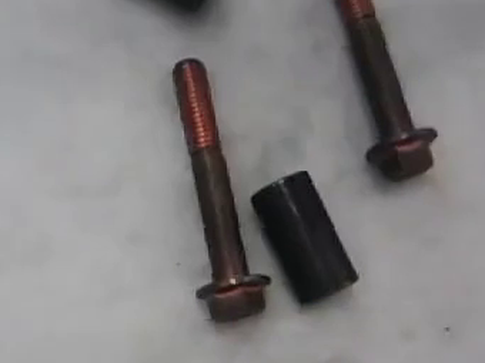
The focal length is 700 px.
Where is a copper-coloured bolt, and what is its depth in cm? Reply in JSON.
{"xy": [236, 292], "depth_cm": 18.4}
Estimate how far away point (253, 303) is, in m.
0.186
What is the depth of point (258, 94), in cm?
20.6
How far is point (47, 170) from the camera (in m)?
0.195
